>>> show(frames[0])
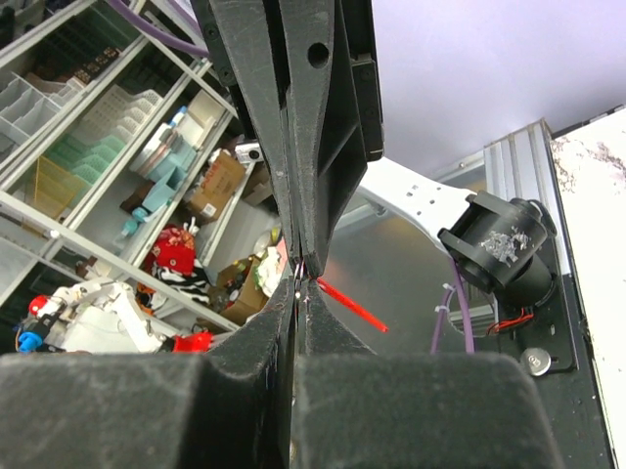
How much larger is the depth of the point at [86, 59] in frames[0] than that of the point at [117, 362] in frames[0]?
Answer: 2.01 m
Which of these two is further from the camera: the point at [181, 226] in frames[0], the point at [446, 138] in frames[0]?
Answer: The point at [181, 226] in frames[0]
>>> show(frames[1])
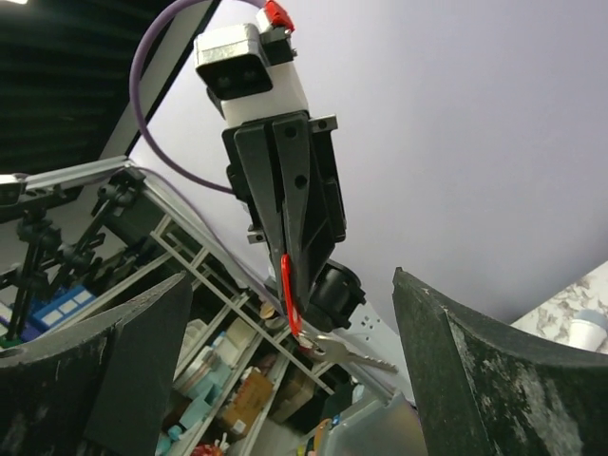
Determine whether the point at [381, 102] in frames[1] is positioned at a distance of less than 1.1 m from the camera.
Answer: Yep
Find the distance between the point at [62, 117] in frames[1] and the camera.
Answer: 2.50 m
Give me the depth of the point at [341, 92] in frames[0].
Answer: 0.17 m
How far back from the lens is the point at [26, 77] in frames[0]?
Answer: 1.86 m
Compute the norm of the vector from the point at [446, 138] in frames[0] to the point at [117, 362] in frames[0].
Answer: 0.69 m
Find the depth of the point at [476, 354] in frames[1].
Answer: 0.08 m
